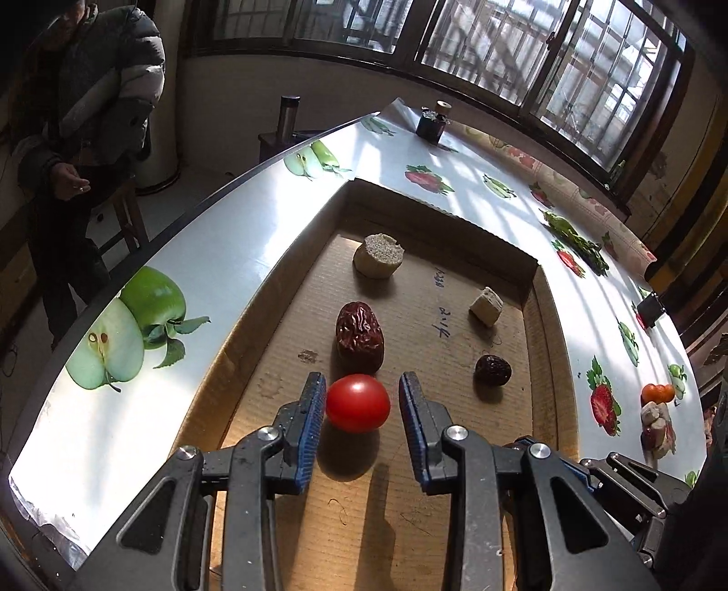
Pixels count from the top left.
### How far is the point at (559, 251) from where the picture was taken in centimeters? Tell me briefly.
Roughly 36.7 centimetres.

### Looking at this photo, what's the depth of the smaller dark date at (492, 371) in centimeters? Tell me briefly.
Roughly 16.6 centimetres from the viewpoint.

### The cardboard tray at (542, 296) is how far from the smaller dark date at (492, 371) in centimeters? Answer in a sentence.
My estimate is 11.0 centimetres.

### What is the depth value of the large wrinkled date at (360, 338) in centimeters? Tell me briefly.
Estimated at 14.8 centimetres.

### is the camera less than 8 centimetres away from the glossy red tomato at (358, 403)
(yes/no)
no

### Does the point at (391, 488) or the point at (180, 265) sit farther from the camera? Answer in a sentence.
The point at (180, 265) is the farther one.

